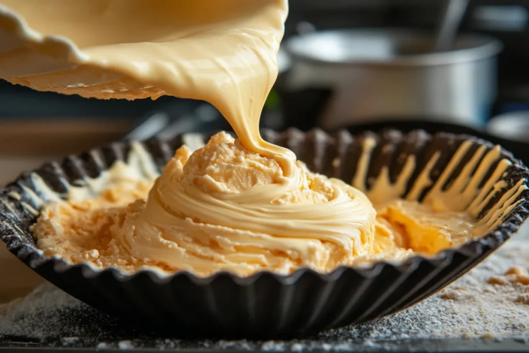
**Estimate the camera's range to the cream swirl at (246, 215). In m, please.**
The cream swirl at (246, 215) sits 0.479 m from the camera.

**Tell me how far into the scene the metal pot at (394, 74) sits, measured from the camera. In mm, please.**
The metal pot at (394, 74) appears at a camera distance of 780 mm.

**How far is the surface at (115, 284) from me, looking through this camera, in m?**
Along the camera's viewing axis, the surface at (115, 284) is 0.429 m out.

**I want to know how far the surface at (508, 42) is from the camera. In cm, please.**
Relative to the camera, the surface at (508, 42) sits at a depth of 110.6 cm.

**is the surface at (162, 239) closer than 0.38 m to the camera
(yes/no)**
No

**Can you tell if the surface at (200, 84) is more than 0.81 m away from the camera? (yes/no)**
No

